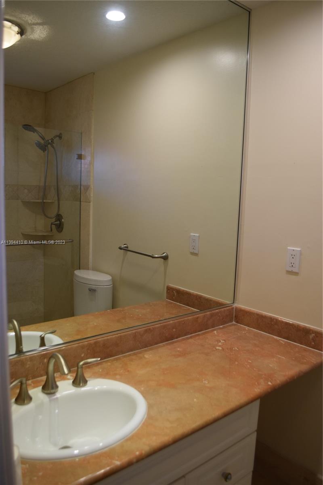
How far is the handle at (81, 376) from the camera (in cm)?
128.0
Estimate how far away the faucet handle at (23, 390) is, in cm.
113.5
